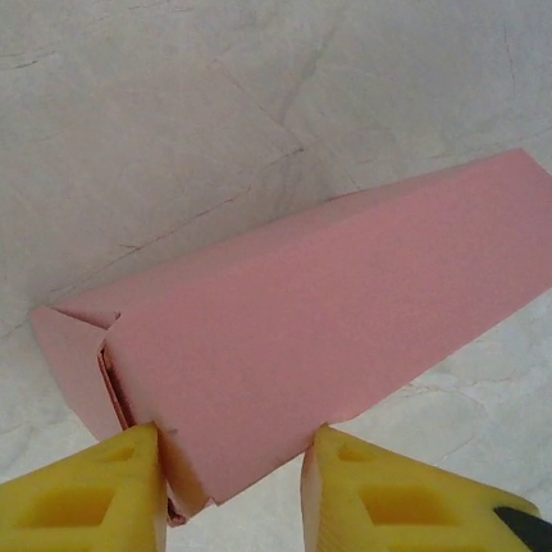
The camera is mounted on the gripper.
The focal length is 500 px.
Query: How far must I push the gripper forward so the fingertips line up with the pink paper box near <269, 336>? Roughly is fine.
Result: 2 cm
